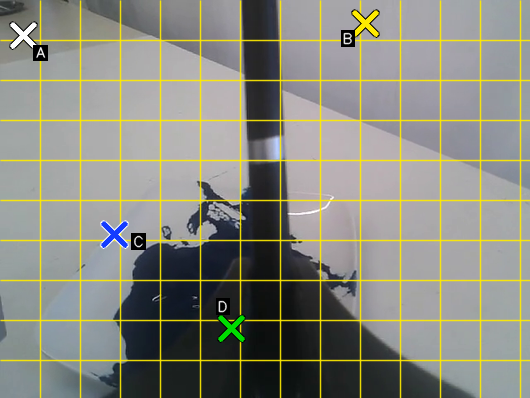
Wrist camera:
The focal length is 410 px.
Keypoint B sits 62.7 cm from the camera.
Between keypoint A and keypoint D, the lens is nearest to keypoint D.
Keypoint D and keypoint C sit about 36.2 cm from each other.
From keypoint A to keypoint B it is 99.4 cm.
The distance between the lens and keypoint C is 41.4 cm.
